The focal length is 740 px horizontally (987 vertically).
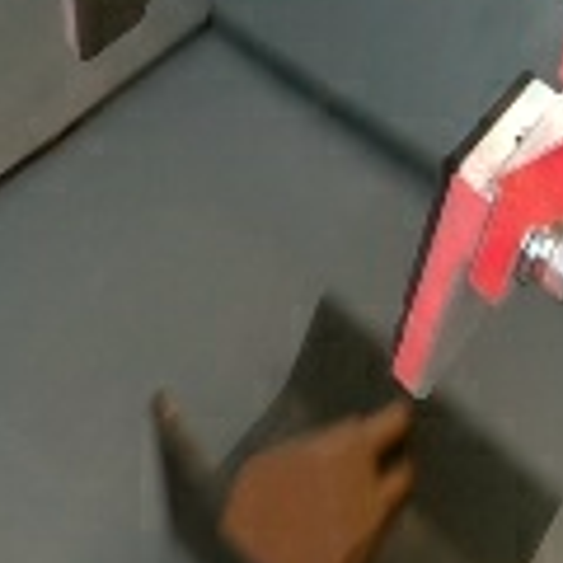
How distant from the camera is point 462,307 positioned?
0.394 ft

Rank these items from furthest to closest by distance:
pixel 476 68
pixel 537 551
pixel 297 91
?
pixel 297 91 > pixel 476 68 > pixel 537 551

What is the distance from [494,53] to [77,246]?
0.25 metres

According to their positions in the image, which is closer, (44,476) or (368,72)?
(44,476)

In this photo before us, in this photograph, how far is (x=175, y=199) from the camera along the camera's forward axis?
0.43 metres

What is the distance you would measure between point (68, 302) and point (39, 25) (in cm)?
14.6

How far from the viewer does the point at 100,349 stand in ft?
1.23

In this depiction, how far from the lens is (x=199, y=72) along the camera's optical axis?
0.50m

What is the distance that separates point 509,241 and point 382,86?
36.1 cm

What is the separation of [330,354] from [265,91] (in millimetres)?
193

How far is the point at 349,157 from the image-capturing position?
0.46 m

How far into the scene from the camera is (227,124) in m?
0.47

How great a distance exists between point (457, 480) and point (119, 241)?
0.21 meters

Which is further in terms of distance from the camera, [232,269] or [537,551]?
[232,269]

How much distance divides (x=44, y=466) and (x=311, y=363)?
13.2 centimetres

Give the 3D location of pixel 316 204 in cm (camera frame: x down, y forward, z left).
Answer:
(-3.4, 43.5, -2.0)

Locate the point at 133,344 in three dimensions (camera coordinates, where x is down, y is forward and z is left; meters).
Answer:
(0.025, 0.377, 0.077)

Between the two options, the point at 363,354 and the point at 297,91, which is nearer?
the point at 363,354

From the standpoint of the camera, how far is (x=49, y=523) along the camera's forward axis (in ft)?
1.05

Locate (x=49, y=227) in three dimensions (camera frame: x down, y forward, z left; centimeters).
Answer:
(-2.4, 42.0, 13.6)

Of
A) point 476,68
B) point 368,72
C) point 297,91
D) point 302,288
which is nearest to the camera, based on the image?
point 302,288

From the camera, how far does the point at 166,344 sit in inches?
14.87

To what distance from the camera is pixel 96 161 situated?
452 millimetres
